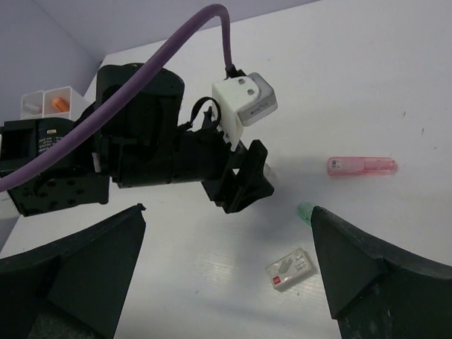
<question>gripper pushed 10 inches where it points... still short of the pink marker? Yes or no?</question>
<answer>No</answer>
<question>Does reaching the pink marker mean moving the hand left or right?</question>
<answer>Right</answer>
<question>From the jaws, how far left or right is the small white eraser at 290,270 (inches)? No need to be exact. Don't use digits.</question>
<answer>Three inches to the right</answer>
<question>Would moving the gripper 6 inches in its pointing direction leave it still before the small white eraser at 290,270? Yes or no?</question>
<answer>No</answer>
